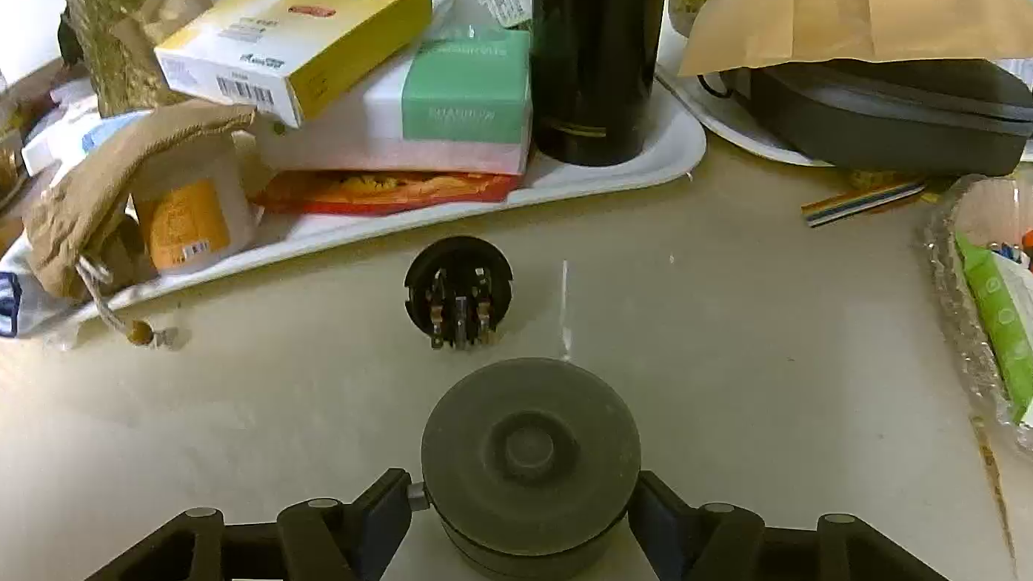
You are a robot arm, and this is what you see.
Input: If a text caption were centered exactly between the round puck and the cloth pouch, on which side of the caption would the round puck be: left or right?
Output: Right
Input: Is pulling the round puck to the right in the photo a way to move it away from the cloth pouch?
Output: Yes
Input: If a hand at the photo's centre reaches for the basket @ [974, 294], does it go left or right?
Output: Right
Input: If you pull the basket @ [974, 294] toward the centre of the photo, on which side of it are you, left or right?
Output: Left
